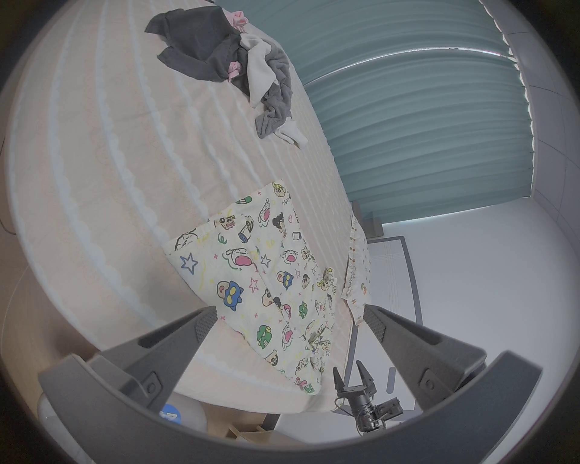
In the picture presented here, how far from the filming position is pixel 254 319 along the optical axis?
0.865 feet

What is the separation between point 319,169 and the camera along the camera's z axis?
0.772 metres

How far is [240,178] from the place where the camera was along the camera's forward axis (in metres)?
0.301

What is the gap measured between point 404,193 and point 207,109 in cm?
181.4

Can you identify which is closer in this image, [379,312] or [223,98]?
[379,312]

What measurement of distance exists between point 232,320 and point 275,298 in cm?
11.8

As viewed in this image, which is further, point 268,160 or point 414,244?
point 414,244

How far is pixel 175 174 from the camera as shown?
18.9cm

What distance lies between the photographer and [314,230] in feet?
1.877

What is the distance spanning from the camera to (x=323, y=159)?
89.2 cm

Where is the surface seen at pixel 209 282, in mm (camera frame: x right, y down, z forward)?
(-116, 74, 208)

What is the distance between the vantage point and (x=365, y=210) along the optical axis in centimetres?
171.4

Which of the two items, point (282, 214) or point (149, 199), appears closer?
point (149, 199)

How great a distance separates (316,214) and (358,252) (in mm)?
551

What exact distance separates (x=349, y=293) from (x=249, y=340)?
2.086 ft

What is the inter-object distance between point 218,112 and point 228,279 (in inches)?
13.28

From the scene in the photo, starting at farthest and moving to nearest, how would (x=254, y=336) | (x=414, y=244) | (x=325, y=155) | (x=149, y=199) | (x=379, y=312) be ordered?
(x=414, y=244), (x=325, y=155), (x=254, y=336), (x=149, y=199), (x=379, y=312)

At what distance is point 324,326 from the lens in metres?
0.505

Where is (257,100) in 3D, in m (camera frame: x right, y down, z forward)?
(-0.086, -0.365, 0.349)

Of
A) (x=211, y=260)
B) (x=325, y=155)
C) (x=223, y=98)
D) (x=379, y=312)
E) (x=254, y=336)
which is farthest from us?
(x=325, y=155)

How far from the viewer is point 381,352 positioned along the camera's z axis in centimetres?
72.5

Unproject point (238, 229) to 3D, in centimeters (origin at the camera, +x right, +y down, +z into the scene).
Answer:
(-8.9, -0.4, 27.1)

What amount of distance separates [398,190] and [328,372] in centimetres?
168.4
